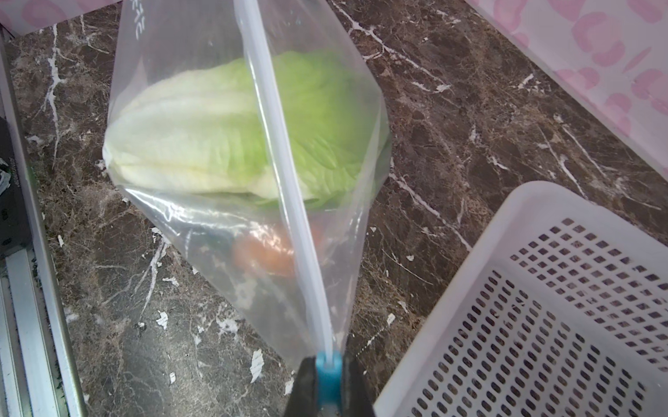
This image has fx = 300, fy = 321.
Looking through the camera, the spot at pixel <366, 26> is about four hundred eighty-eight millimetres away.
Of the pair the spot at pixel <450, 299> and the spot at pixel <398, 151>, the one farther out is the spot at pixel <398, 151>.
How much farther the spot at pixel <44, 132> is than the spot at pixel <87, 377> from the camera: one hundred one millimetres.
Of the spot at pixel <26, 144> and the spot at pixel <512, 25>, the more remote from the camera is the spot at pixel <512, 25>.
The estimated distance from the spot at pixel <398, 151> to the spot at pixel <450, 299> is two hundred nineteen millimetres.
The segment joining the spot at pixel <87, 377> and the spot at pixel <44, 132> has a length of three hundred eleven millimetres.
